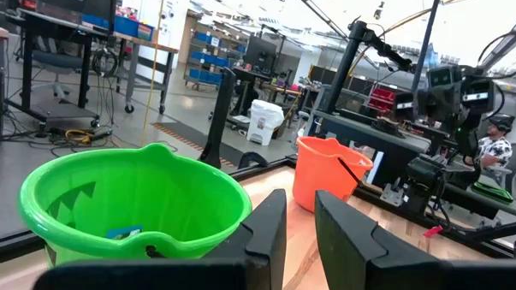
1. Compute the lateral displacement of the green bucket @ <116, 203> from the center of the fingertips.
left 16.6 centimeters
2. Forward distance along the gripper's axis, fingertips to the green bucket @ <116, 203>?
13.9 centimeters
